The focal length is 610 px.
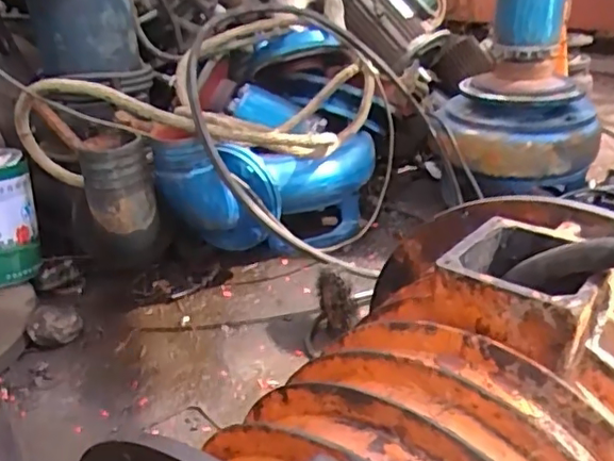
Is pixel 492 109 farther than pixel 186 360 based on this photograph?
Yes

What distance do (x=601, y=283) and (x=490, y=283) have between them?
73mm

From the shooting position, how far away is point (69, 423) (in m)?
0.869

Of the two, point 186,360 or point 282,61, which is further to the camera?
point 282,61

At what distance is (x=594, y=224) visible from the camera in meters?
0.484

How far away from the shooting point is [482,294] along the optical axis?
41.4 cm

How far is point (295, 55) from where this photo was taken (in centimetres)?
130.7

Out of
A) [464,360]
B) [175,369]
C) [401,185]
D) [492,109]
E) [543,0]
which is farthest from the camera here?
[401,185]

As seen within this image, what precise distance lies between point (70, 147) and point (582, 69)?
1264mm

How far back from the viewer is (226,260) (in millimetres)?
1273

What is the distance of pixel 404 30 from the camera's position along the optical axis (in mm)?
1532

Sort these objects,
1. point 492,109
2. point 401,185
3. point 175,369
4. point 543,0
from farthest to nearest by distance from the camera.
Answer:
point 401,185
point 492,109
point 543,0
point 175,369

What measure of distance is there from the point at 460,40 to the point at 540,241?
1.373 m

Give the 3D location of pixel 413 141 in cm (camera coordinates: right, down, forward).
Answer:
(26.5, -22.3, 154.5)

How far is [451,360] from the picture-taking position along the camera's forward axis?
16.53 inches

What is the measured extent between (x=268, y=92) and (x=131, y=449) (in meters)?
1.092

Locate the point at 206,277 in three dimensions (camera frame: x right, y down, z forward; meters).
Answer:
(-0.194, 0.091, 1.189)

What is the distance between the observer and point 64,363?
989mm

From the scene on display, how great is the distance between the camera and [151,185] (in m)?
1.025

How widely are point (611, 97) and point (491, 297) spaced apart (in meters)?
1.967

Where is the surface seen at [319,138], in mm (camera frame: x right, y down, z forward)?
(21, -150, 1011)

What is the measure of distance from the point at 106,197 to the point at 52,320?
0.794ft

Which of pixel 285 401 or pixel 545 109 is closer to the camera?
pixel 285 401
